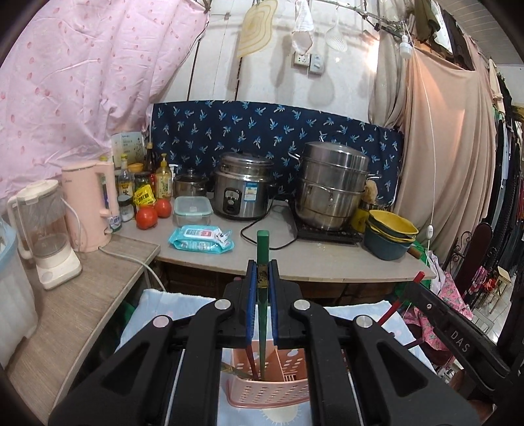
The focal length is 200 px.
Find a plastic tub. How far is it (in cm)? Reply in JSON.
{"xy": [190, 210], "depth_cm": 70.1}
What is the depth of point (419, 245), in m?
0.972
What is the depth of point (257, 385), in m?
0.164
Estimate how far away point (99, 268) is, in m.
0.373
